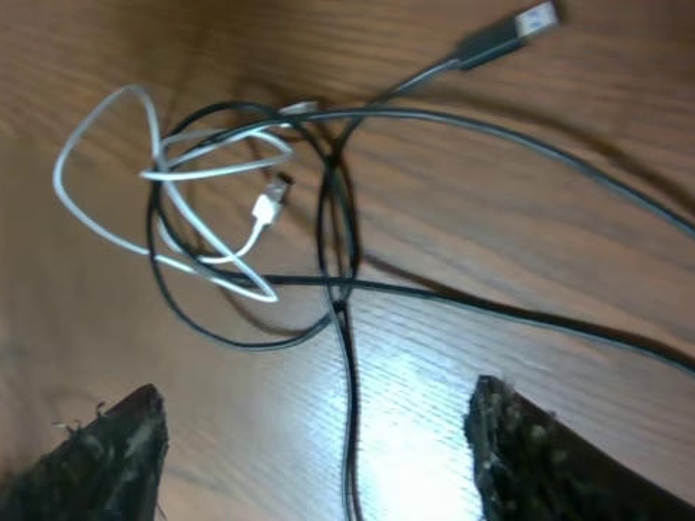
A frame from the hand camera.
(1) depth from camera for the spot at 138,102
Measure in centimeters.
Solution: 31.3 centimeters
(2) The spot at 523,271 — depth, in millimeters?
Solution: 220 millimeters
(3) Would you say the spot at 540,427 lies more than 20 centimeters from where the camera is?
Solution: nope
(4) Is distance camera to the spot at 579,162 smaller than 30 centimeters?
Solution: yep
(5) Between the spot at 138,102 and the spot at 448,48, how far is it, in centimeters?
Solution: 21.2 centimeters
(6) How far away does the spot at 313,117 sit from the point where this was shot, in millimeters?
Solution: 250 millimeters
